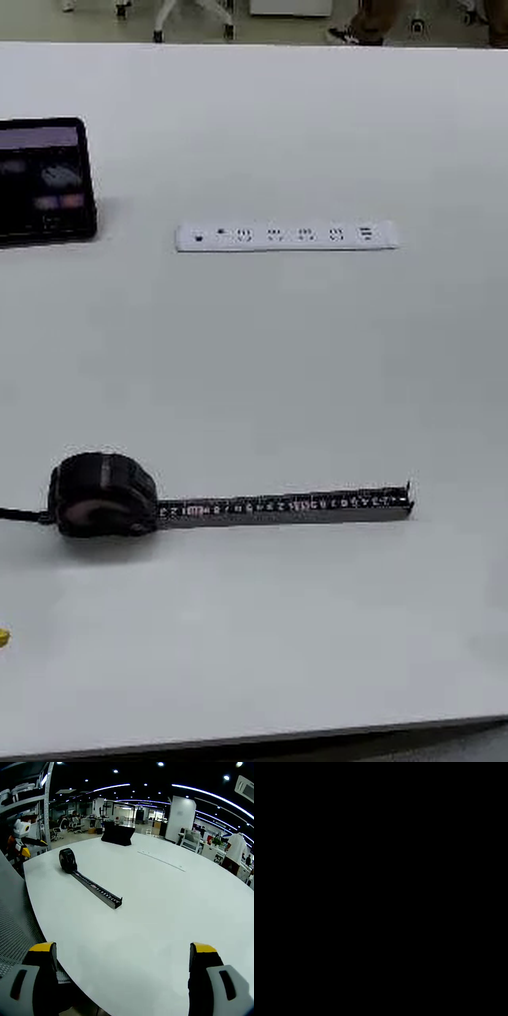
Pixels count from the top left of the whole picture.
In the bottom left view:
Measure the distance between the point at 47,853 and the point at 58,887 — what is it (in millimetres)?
430

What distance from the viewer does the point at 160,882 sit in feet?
1.32

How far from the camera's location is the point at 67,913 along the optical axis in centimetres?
24.2

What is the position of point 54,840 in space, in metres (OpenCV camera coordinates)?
(-2.795, -1.949, 3.407)

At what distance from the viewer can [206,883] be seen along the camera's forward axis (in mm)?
453

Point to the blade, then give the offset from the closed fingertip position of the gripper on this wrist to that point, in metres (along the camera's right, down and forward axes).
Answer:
(100, 890), offset (-0.070, -0.060, 0.181)

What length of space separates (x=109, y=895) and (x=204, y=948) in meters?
0.25

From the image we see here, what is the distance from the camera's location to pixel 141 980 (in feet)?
0.48

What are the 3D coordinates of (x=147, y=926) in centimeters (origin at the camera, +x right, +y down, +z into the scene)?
(4.7, 8.5, 24.4)

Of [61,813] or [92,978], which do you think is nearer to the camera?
[92,978]

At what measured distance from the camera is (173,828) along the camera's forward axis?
4.51 m

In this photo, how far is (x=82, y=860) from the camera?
1.573ft

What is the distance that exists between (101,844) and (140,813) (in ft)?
20.09

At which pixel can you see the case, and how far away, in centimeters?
(68, 859), 35.4 centimeters

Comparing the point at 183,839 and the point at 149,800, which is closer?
the point at 183,839

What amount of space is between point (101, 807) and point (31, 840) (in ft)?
20.76

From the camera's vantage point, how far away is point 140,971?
0.526ft

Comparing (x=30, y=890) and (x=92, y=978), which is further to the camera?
(x=30, y=890)

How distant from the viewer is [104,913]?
0.26 metres
